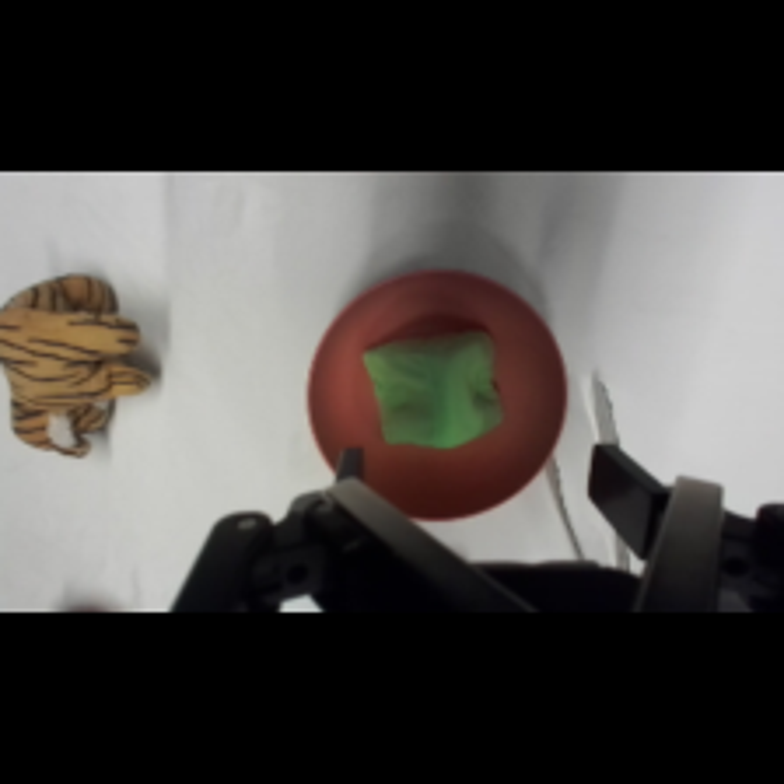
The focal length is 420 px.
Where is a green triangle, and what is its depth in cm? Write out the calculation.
Location: (432, 393)
Edges: (378, 401), (495, 383)
Size in the image = sqrt((495 - 378)**2 + (401 - 383)**2) = 118 px
True size ~ 9.4 cm
Distance = focal length * true size / size in the image = 420 * 9.4 / 118 = 33.5 cm
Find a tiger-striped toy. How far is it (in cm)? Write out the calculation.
Location: (71, 362)
Edges: (35, 288), (99, 432)
Size in the image = sqrt((99 - 35)**2 + (432 - 288)**2) = 158 px
True size ~ 11.6 cm
Distance = focal length * true size / size in the image = 420 * 11.6 / 158 = 30.8 cm
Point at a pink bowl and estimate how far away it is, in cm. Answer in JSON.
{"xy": [358, 341], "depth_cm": 32.2}
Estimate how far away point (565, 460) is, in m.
0.359
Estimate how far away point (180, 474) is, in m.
0.368
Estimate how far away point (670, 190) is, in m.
0.309
